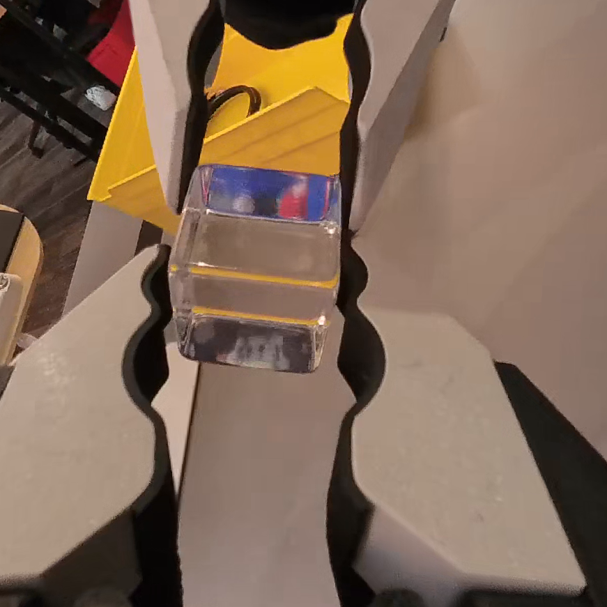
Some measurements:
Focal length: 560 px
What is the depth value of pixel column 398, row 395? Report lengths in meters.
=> ~0.088m
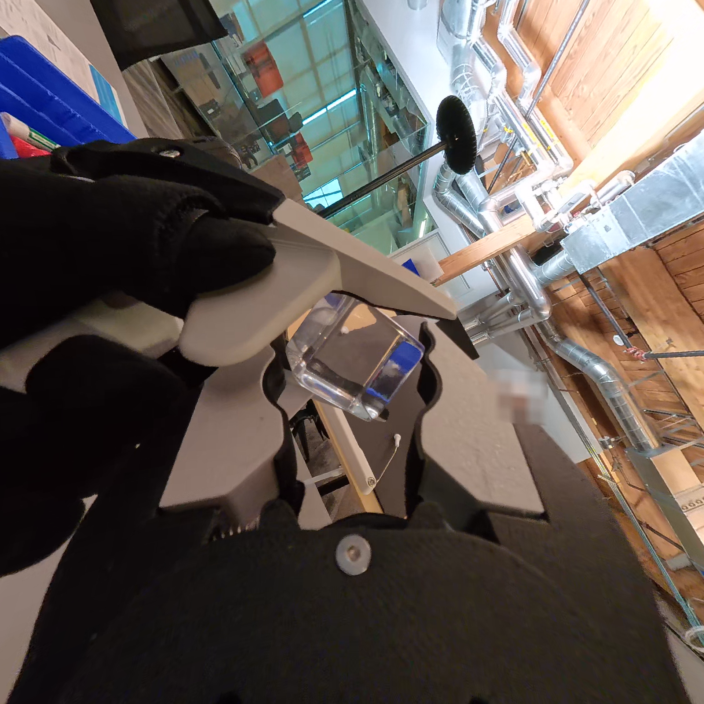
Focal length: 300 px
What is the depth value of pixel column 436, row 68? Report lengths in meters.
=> ~2.956m
